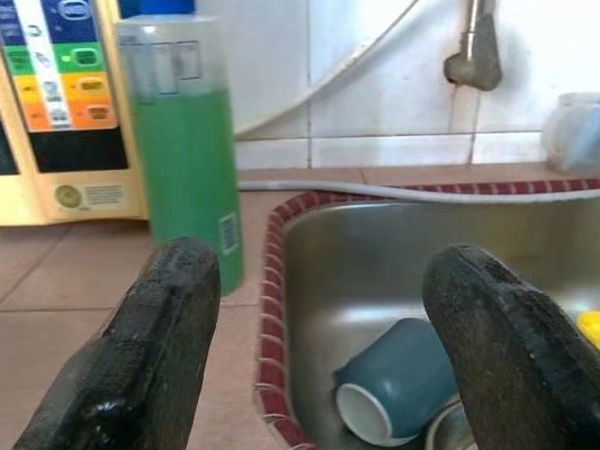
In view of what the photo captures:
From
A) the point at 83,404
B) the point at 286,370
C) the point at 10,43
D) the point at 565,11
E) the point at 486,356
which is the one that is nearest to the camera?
the point at 83,404

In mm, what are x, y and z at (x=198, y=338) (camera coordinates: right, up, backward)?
(-19, -21, -85)

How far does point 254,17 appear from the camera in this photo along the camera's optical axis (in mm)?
453

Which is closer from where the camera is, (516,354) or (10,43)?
(516,354)

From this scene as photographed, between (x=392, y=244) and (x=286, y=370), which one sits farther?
(x=392, y=244)

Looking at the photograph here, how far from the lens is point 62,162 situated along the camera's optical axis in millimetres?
332

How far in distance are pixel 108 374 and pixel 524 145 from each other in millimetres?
552

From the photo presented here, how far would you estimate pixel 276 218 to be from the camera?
412mm

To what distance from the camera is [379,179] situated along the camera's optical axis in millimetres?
489

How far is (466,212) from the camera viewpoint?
45.8 cm

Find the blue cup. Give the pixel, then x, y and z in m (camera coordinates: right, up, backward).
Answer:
[396, 378], at (0.075, -0.119, -0.350)

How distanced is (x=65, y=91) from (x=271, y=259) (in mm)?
186

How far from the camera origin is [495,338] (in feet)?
0.248

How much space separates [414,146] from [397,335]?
0.231m

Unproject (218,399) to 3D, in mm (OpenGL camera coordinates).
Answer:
(-39, -85, -219)

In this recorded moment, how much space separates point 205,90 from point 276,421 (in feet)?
0.565

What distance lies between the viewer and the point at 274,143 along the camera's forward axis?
1.665 feet

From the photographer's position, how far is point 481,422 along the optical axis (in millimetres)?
81
